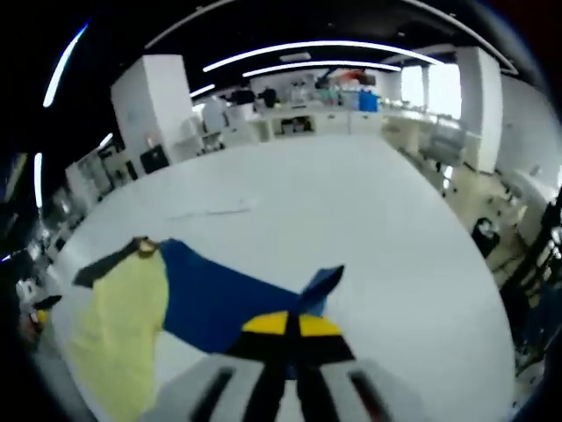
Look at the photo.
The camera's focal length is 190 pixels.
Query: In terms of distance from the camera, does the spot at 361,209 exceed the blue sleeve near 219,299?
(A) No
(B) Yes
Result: B
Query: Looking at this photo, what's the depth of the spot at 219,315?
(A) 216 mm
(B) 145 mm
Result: A
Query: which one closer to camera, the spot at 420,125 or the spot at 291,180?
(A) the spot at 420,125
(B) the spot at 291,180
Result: B
